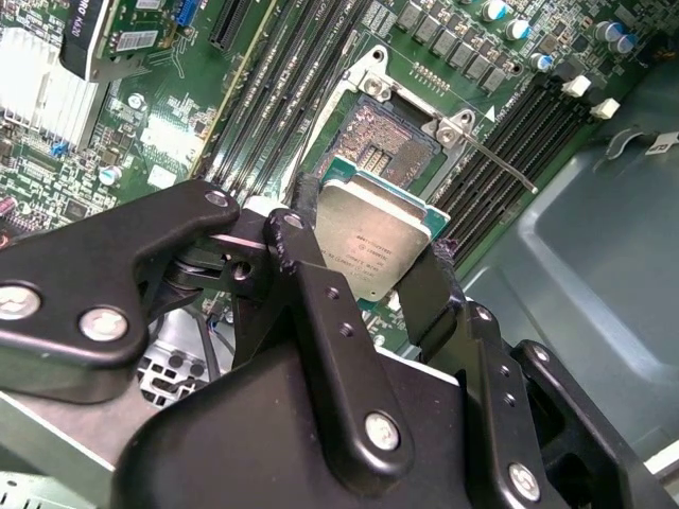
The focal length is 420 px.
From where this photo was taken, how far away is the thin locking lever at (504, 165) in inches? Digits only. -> 8.9
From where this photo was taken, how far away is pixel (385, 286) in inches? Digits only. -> 6.3
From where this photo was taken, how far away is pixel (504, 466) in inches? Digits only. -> 2.7
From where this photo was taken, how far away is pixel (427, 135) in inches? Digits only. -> 8.7
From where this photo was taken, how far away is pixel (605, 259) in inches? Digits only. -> 7.3
